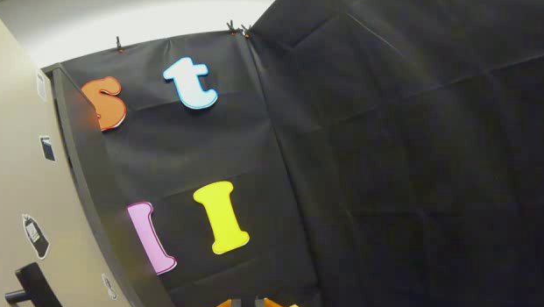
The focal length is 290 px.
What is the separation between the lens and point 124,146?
2.916ft

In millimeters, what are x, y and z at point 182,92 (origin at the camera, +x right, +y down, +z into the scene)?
(-346, -278, 1043)

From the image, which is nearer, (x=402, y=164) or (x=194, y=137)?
(x=402, y=164)

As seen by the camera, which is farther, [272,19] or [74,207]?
[272,19]

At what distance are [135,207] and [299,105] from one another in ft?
2.388

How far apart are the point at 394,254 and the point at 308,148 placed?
52.8 centimetres

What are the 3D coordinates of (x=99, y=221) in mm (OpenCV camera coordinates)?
(-263, 115, 359)

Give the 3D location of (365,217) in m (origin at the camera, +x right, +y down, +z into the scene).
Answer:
(0.314, 0.234, 0.867)

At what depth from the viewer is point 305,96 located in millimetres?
1014

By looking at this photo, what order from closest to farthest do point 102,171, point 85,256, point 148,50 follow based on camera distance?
point 85,256 < point 102,171 < point 148,50

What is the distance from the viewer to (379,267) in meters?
0.827

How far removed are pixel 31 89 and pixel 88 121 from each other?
0.270 metres

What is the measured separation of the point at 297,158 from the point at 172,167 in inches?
18.76

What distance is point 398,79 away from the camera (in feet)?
2.201

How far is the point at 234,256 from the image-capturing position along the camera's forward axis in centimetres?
95.8

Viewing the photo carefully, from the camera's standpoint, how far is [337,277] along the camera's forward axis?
3.253 ft

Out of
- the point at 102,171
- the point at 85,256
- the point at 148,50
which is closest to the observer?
the point at 85,256

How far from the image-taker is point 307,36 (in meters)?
0.925

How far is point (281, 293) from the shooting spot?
986mm

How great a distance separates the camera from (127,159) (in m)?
0.884

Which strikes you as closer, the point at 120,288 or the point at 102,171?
the point at 120,288

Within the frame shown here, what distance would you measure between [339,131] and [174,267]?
30.47 inches

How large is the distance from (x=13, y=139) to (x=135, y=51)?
0.969m
